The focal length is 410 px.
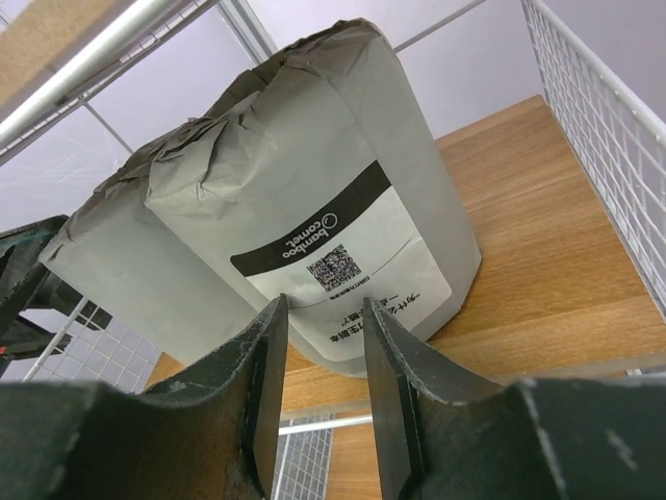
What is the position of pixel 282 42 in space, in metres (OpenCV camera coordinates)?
(-0.067, -0.287, 0.557)

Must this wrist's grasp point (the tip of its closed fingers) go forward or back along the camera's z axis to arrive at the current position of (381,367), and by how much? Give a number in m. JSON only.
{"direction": "back", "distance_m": 0.046}

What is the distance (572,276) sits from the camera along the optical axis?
15.8 cm

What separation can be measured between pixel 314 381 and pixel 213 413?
14.8 cm

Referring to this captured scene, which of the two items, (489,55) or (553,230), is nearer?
(553,230)

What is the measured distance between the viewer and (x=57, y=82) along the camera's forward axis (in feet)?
0.281

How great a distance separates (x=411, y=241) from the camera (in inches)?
5.80

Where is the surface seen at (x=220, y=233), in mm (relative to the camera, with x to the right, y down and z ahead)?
(-35, -5, 129)

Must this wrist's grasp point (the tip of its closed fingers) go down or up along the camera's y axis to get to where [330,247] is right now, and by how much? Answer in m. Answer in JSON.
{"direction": "up", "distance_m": 0.022}

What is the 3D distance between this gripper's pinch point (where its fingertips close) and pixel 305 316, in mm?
9

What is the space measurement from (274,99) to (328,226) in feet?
0.138

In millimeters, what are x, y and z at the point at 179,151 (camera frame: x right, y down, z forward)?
(-47, -31, 127)

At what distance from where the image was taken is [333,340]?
0.161m

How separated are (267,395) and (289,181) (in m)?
0.060

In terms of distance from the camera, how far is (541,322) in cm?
15.3

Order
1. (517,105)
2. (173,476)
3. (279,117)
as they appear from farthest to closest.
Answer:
(517,105) > (279,117) > (173,476)

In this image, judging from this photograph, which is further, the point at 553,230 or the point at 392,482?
the point at 553,230

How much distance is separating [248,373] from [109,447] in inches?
1.93

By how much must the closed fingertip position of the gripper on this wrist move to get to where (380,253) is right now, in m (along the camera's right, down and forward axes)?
(0.019, -0.020, -0.005)

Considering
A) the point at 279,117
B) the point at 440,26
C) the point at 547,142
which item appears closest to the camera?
the point at 279,117

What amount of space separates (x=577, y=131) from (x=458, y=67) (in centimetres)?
26.7

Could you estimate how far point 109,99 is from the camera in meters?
0.509

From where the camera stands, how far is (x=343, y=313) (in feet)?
0.504

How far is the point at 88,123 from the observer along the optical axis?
504mm

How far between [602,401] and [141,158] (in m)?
0.245

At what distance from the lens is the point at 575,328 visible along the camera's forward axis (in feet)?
0.474

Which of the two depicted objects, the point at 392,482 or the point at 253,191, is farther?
the point at 253,191
